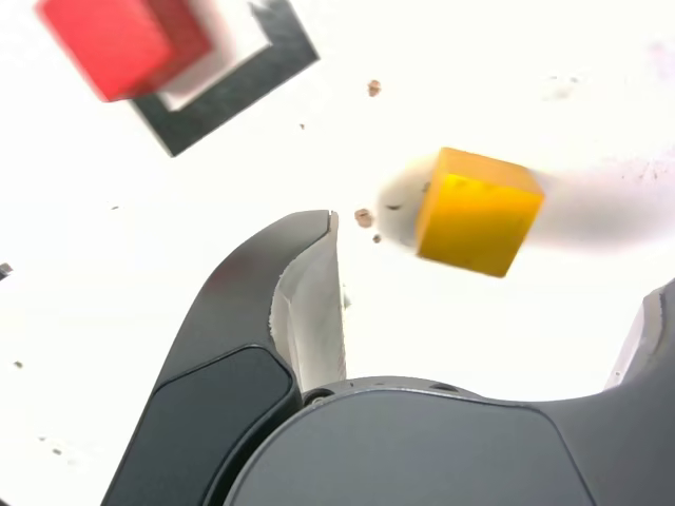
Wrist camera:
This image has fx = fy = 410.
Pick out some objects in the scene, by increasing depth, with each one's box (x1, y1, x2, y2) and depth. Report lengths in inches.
1. red cube: [37, 0, 211, 101], 6.1 in
2. yellow cube: [416, 148, 544, 277], 6.5 in

